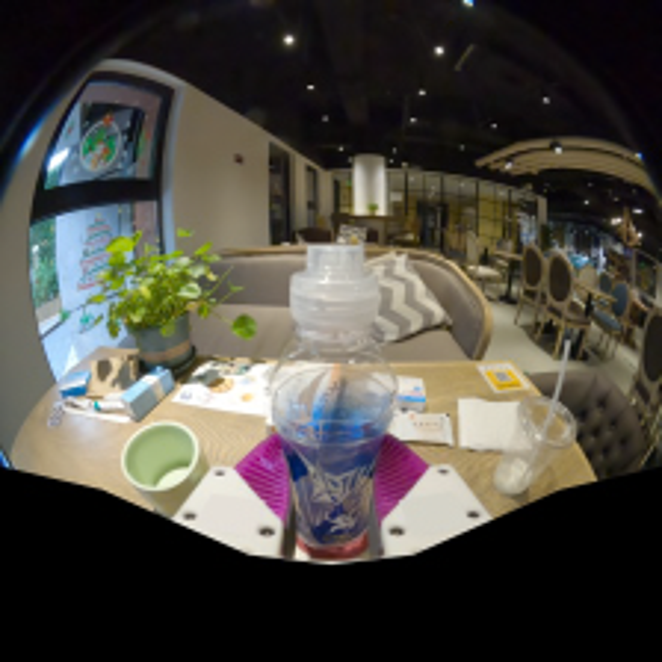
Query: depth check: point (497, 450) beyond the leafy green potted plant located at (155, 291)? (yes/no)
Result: no
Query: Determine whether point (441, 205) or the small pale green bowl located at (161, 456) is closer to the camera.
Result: the small pale green bowl located at (161, 456)
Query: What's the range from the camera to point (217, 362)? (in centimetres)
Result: 51.7 cm
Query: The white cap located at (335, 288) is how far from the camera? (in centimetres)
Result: 8.9 cm
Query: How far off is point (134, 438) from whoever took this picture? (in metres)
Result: 0.204 m
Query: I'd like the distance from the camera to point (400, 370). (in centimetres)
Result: 48.9 cm
